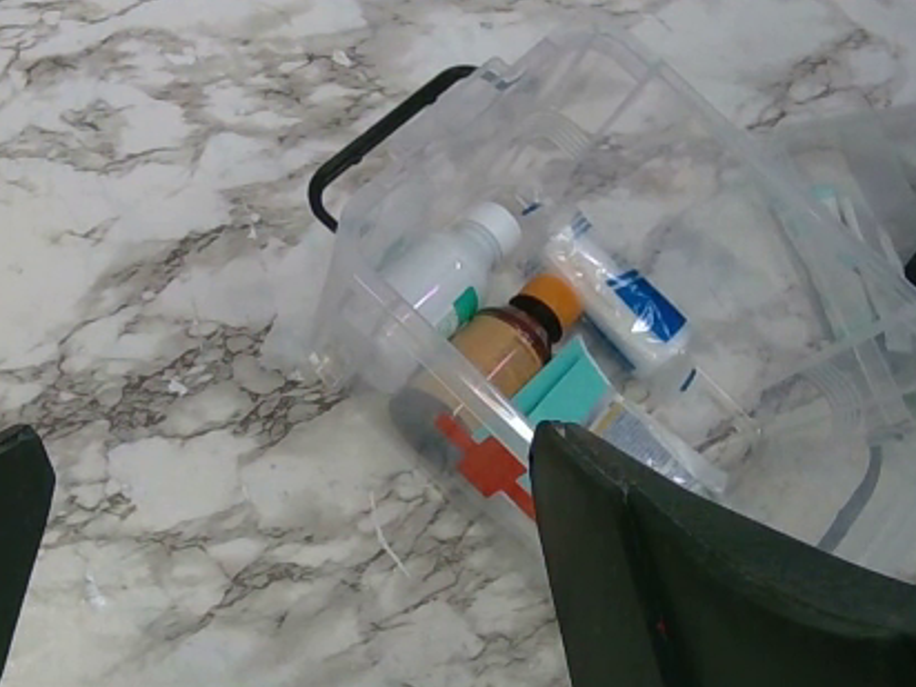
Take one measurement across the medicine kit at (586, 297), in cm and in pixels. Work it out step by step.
Physical size ~ 24.9 cm
Opposite edges: (364, 134), (912, 537)
Size in the image = sqrt((912 - 364)**2 + (537 - 134)**2) = 680 px
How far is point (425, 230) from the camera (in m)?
0.429
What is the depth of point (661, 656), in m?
0.094
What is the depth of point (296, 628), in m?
0.370
